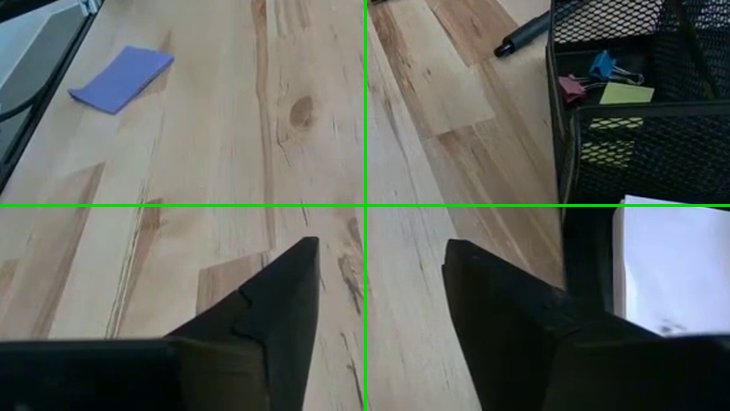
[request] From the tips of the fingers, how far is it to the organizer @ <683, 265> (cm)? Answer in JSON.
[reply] {"estimate_cm": 10.2}
